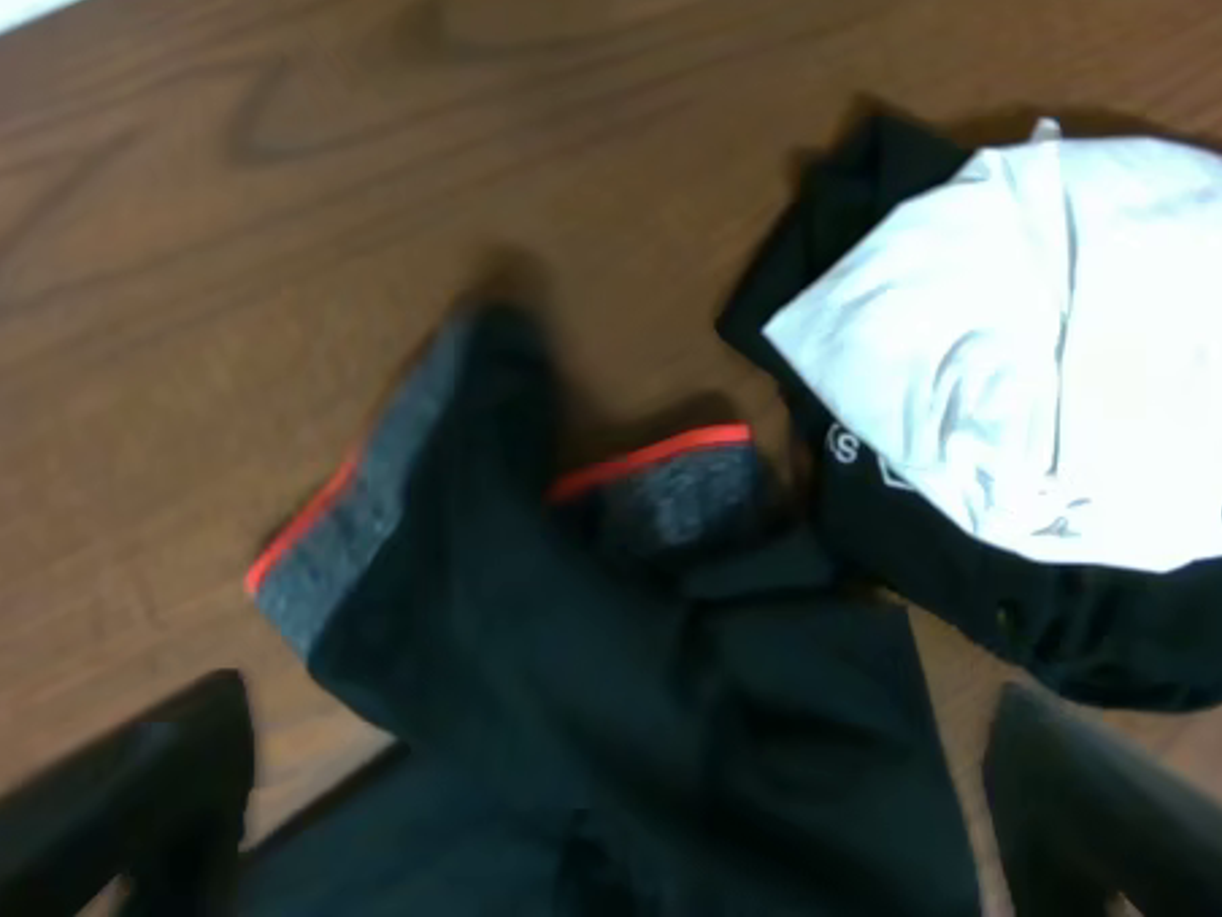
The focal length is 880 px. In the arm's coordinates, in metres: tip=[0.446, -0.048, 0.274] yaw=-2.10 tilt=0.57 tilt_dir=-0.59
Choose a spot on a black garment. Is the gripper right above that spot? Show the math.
Black garment: at (1128, 637)
Where the gripper would land: (597, 613)
Offset right in the image ≈ 0.203 m
Offset up in the image ≈ -0.010 m
Image right, in the arm's axes = (cos(yaw), sin(yaw)) = (cos(-2.10), sin(-2.10)) = (-0.505, -0.863)
Image up, in the arm's axes = (-sin(yaw), cos(yaw)) = (0.863, -0.505)
Move = offset right × image right + offset up × image up = 0.203 × (-0.505, -0.863) + (-0.010) × (0.863, -0.505) = (-0.111, -0.170) m
Goal = tip + move = (0.446, -0.048) + (-0.111, -0.170) = (0.335, -0.218) m
Length of the move = √((-0.111)² + (-0.170)²) = 0.203 m
Lined up (within 0.02 m)? 0.203 ≥ 0.02, so no
